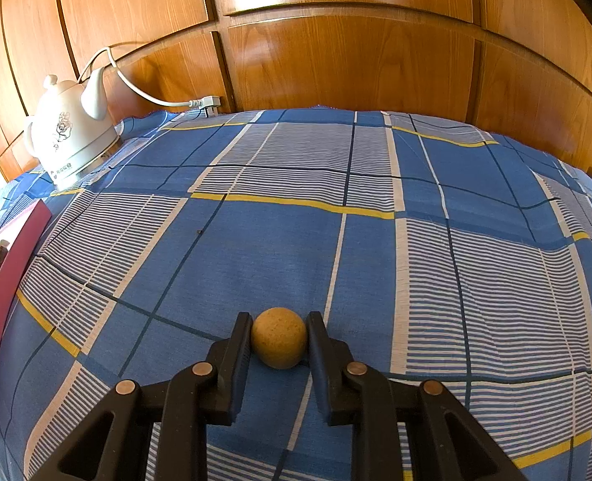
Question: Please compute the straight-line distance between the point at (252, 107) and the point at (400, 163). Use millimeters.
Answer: 276

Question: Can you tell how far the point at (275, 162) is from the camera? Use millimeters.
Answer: 231

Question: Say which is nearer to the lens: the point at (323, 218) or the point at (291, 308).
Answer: point at (291, 308)

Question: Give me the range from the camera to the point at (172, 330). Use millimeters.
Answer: 122

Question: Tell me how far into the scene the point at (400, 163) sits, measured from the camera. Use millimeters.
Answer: 216

